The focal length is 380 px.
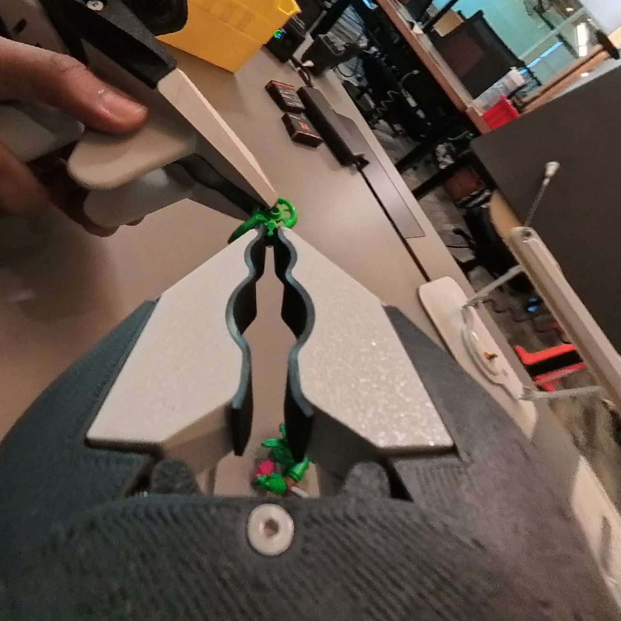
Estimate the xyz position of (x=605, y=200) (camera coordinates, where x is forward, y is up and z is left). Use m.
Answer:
(0.423, 0.119, -0.303)

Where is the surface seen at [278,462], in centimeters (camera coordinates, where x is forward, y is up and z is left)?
(23.5, -8.5, 2.0)

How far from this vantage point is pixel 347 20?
12.017 feet

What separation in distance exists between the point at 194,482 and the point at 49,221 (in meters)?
0.203

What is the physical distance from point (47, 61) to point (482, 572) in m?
0.177

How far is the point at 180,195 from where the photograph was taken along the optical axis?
16.2 centimetres

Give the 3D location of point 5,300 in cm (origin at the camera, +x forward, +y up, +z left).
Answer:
(16.8, 0.5, 14.4)

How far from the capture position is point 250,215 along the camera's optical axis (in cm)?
15.7

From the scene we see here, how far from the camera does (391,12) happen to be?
63.89 inches

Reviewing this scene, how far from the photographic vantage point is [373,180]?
607mm

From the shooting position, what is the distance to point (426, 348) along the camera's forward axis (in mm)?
87

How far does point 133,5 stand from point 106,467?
9.55 inches

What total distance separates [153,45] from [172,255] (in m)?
0.141

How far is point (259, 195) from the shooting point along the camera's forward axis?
0.149 metres

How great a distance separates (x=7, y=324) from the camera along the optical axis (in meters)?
0.165

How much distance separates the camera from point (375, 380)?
7.9cm

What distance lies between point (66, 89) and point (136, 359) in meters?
0.111
